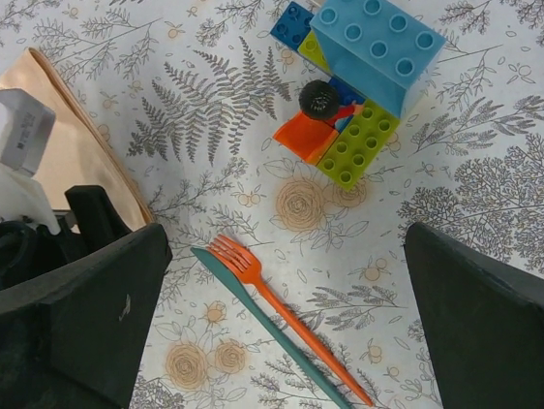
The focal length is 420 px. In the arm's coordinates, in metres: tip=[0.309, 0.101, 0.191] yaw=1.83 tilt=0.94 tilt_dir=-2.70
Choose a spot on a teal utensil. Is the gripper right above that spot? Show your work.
Teal utensil: pixel (207, 259)
Spot straight below the gripper: (344, 213)
Error right in the picture ~ -0.116 m
Error up in the picture ~ -0.039 m
Picture right, in the arm's axes = (cos(yaw), sin(yaw)) = (cos(1.83), sin(1.83)) = (-0.256, 0.967)
Picture up, in the arm's axes = (-sin(yaw), cos(yaw)) = (-0.967, -0.256)
Move = error right * picture right + error up * picture up = -0.116 * (-0.256, 0.967) + (-0.039) * (-0.967, -0.256) = (0.067, -0.102) m
Target = tip + move = (0.309, 0.101) + (0.067, -0.102) = (0.376, -0.001) m
Length of the move = sqrt(0.067**2 + (-0.102)**2) = 0.122 m
Lined up (within 0.02 m)? 0.122 >= 0.02, so no
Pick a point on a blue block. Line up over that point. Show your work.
Blue block: pixel (381, 46)
Spot straight below the gripper: (344, 213)
Error right in the picture ~ 0.033 m
Error up in the picture ~ 0.090 m
Picture right, in the arm's axes = (cos(yaw), sin(yaw)) = (cos(1.83), sin(1.83)) = (-0.256, 0.967)
Picture up, in the arm's axes = (-sin(yaw), cos(yaw)) = (-0.967, -0.256)
Move = error right * picture right + error up * picture up = 0.033 * (-0.256, 0.967) + 0.090 * (-0.967, -0.256) = (-0.095, 0.009) m
Target = tip + move = (0.309, 0.101) + (-0.095, 0.009) = (0.214, 0.110) m
Length of the move = sqrt((-0.095)**2 + 0.009**2) = 0.095 m
Lined up already (within 0.02 m)? 0.095 >= 0.02, so no
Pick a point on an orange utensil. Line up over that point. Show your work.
Orange utensil: pixel (233, 254)
Spot straight below the gripper: (344, 213)
Error right in the picture ~ -0.092 m
Error up in the picture ~ -0.034 m
Picture right, in the arm's axes = (cos(yaw), sin(yaw)) = (cos(1.83), sin(1.83)) = (-0.256, 0.967)
Picture up, in the arm's axes = (-sin(yaw), cos(yaw)) = (-0.967, -0.256)
Move = error right * picture right + error up * picture up = -0.092 * (-0.256, 0.967) + (-0.034) * (-0.967, -0.256) = (0.056, -0.080) m
Target = tip + move = (0.309, 0.101) + (0.056, -0.080) = (0.365, 0.021) m
Length of the move = sqrt(0.056**2 + (-0.080)**2) = 0.098 m
Lined up already (within 0.02 m)? 0.098 >= 0.02, so no
